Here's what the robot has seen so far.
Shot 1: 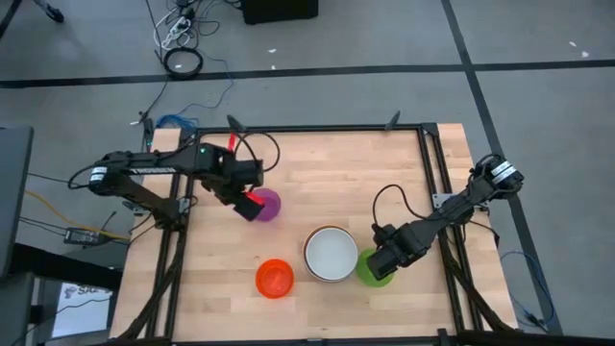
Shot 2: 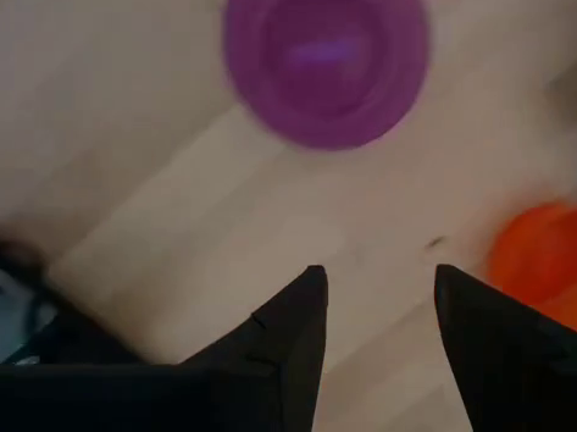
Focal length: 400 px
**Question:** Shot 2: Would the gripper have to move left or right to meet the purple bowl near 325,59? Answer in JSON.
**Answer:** {"answer": "left"}

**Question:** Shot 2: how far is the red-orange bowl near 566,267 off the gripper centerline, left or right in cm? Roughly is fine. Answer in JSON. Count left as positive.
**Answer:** {"left_cm": -18}

